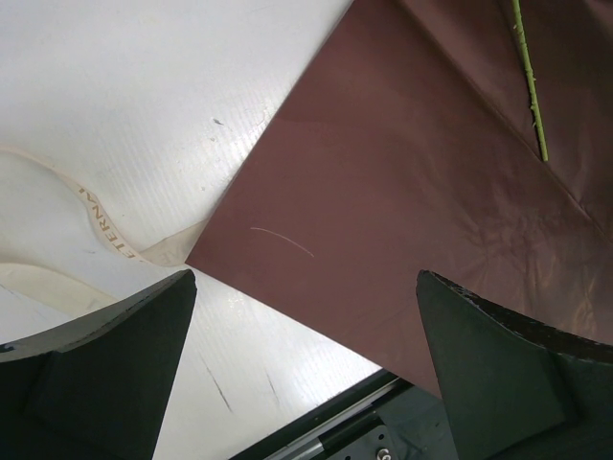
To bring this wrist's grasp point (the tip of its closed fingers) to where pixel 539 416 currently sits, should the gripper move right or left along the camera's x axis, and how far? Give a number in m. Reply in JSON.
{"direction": "right", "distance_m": 0.046}

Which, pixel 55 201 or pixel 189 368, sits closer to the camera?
pixel 55 201

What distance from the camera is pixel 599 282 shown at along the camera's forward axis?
47.6 centimetres

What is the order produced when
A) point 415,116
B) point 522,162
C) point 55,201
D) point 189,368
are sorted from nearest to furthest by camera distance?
point 55,201
point 189,368
point 415,116
point 522,162

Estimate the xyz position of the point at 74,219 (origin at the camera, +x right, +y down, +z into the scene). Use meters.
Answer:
(-0.158, -0.011, 0.253)

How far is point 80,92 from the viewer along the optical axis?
240 millimetres

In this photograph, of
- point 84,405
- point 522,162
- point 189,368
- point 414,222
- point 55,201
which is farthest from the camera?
point 522,162

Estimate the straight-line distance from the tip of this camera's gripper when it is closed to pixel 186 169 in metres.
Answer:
0.164

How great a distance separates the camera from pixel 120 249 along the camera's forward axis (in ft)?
0.869

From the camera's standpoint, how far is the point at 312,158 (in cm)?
30.6

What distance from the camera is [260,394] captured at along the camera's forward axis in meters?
0.331

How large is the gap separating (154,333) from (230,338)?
0.682 feet

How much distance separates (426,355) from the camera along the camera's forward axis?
39.3 centimetres

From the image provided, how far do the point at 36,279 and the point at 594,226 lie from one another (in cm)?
57.1

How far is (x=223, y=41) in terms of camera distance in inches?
10.41

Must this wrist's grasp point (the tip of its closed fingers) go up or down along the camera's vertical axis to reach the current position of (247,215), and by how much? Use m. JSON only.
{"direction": "up", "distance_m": 0.033}

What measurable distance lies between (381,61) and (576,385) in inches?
11.88

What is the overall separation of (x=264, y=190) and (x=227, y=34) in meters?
0.114

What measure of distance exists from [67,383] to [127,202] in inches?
8.41

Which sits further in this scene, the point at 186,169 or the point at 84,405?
the point at 186,169

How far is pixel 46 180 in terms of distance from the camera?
0.796ft

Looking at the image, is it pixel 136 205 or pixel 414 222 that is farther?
pixel 414 222

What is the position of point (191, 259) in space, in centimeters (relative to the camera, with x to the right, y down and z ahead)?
(-8.9, 1.8, 28.5)

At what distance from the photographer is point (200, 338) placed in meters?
0.301

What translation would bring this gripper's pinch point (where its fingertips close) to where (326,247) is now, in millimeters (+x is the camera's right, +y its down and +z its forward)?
(18, -7, 177)

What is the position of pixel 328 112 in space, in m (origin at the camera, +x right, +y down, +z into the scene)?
(0.016, -0.099, 0.303)

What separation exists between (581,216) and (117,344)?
513mm
